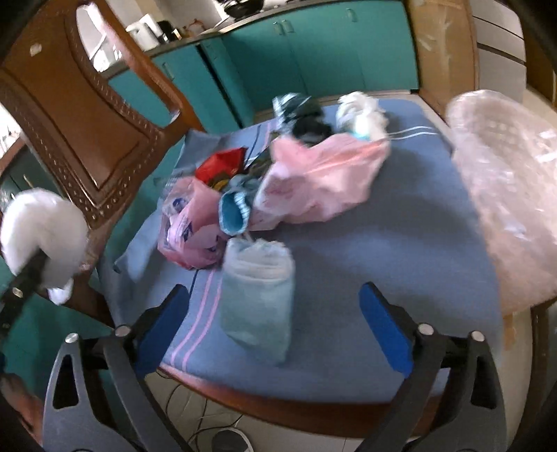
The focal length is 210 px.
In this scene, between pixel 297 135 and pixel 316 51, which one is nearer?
pixel 297 135

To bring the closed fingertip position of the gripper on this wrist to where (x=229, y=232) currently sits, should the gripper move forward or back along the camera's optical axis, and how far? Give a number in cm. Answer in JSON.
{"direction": "forward", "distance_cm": 2.1}

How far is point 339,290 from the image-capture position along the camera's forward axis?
14.1 cm

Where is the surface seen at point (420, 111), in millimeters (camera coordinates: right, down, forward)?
(218, -172, 234)

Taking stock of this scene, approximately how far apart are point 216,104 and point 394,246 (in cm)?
121.3

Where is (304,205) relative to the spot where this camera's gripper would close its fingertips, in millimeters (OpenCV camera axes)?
(16, -49, 2)

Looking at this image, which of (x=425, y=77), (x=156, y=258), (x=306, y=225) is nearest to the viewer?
(x=306, y=225)

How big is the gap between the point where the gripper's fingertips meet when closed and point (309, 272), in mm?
39

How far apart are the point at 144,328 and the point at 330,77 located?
5.250 feet

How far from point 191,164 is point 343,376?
0.405m

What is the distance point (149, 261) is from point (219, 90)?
1.198 m

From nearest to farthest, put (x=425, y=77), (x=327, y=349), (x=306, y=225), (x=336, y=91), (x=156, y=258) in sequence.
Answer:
(x=327, y=349) < (x=306, y=225) < (x=156, y=258) < (x=425, y=77) < (x=336, y=91)

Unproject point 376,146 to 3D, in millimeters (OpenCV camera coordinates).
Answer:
(62, -49, 116)

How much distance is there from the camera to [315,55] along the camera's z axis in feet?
3.520

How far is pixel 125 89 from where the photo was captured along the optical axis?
1.641 feet

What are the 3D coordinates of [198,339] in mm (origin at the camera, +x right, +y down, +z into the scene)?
(-63, 94, 151)

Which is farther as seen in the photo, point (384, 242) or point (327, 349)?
point (384, 242)

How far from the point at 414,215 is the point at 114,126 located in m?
0.393

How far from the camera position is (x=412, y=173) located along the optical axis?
0.574ft

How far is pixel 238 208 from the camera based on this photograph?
0.520ft

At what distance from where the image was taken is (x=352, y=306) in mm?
129

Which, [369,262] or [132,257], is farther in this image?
[132,257]

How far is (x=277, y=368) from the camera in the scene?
11.9cm

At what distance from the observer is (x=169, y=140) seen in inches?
12.56

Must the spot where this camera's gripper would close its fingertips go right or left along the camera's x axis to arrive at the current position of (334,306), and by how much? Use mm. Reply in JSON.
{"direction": "right", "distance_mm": 39}

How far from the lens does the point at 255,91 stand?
136.9 cm
